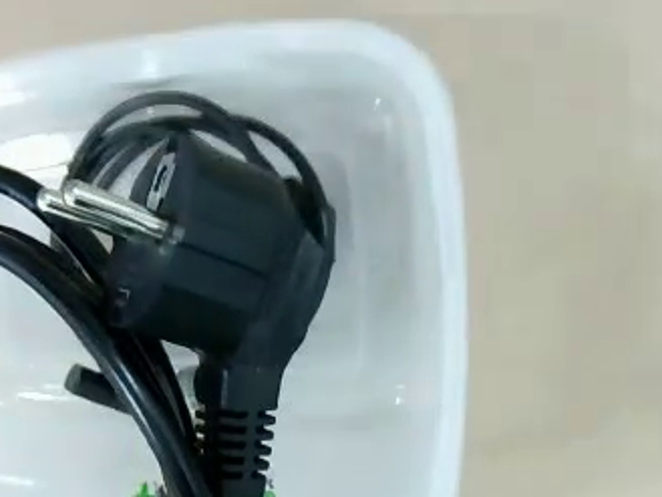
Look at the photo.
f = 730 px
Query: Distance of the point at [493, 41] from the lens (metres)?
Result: Approximately 0.332 metres
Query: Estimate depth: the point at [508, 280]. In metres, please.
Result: Approximately 0.356 metres
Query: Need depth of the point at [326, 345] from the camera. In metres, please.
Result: Approximately 0.374 metres
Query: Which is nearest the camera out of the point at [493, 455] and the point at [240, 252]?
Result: The point at [240, 252]
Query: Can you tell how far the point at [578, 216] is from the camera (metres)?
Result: Approximately 0.344 metres
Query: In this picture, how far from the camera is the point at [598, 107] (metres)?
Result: Approximately 0.330 metres
